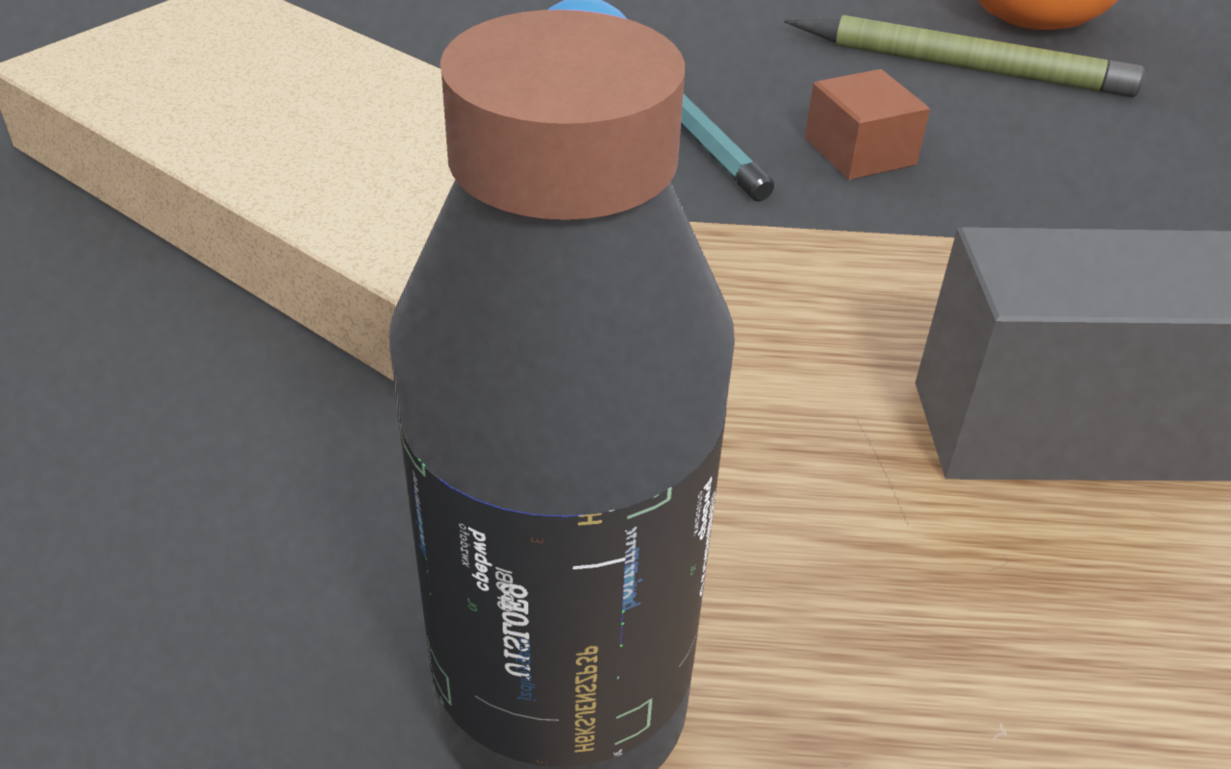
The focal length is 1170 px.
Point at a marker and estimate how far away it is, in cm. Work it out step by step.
Location: (978, 54)
Edges: (784, 21), (1142, 82)
Size in pixels = √((1142 - 784)² + (82 - 21)²) = 363 px
Actual size ≈ 13.4 cm
Distance = focal length × actual size / size in pixels = 1170 × 13.4 / 363 = 43.2 cm
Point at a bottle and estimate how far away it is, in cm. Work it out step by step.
Location: (562, 399)
Edges: (395, 389), (728, 389)
Size in pixels = 728 - 395 = 333 px
Actual size ≈ 4.7 cm
Distance = focal length × actual size / size in pixels = 1170 × 4.7 / 333 = 16.5 cm
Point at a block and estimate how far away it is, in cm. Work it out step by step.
Location: (866, 123)
Edges: (805, 135), (928, 112)
Size in pixels = √((928 - 805)² + (135 - 112)²) = 125 px
Actual size ≈ 4.1 cm
Distance = focal length × actual size / size in pixels = 1170 × 4.1 / 125 = 38.4 cm
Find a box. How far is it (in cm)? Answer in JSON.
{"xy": [251, 150], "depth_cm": 33.0}
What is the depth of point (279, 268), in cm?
30.8
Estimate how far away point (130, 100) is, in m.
0.349
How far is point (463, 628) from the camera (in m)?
0.187
